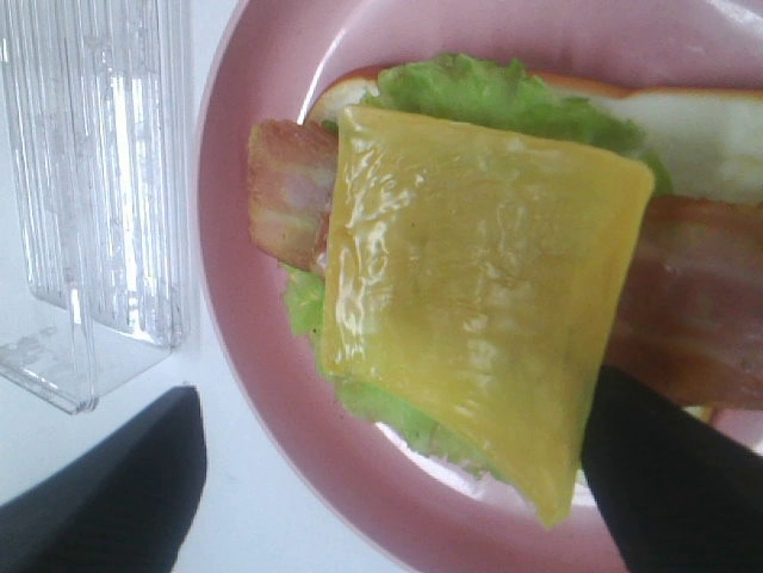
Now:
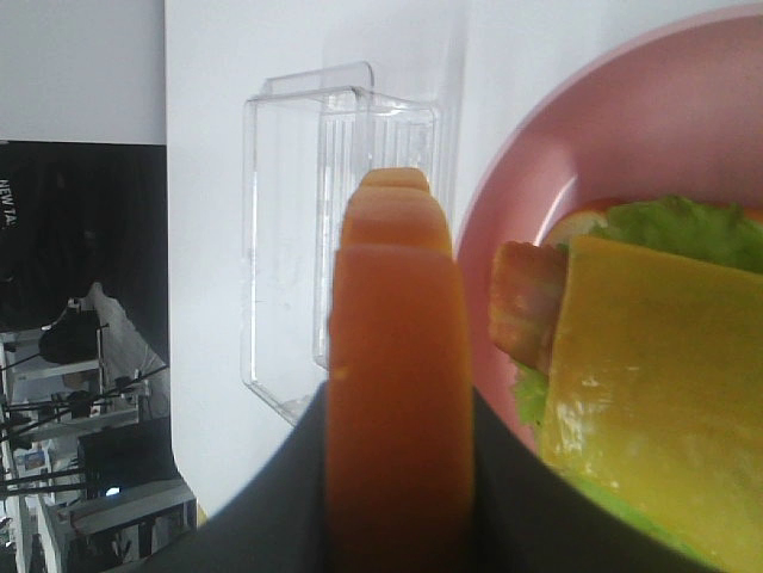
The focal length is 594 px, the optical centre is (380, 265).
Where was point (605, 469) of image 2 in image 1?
[389, 371]
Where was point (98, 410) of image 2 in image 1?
out of view
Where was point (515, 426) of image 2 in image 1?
[290, 338]
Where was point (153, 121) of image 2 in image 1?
out of view
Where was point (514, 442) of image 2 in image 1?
on the gripper
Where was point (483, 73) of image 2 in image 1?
out of view
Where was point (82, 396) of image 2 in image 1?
out of view
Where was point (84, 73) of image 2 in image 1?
out of view
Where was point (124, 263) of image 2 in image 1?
out of view
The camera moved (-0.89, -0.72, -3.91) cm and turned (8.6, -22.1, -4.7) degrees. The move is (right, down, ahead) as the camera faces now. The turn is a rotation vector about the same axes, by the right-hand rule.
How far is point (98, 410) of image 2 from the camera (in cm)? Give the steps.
Same point in image 1: out of view, so can't triangulate
Estimated depth ≈ 395.3 cm
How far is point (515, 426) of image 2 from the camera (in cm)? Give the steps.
Same point in image 1: (290, 338)
Lens distortion: small
With the camera's turn undone = (290, 338) rotated by (-8.6, 22.1, 4.7) degrees = (513, 435)
Parallax in y = 435 − 426 = 9 px, too small to triangulate
Estimated depth ≈ 24.6 cm
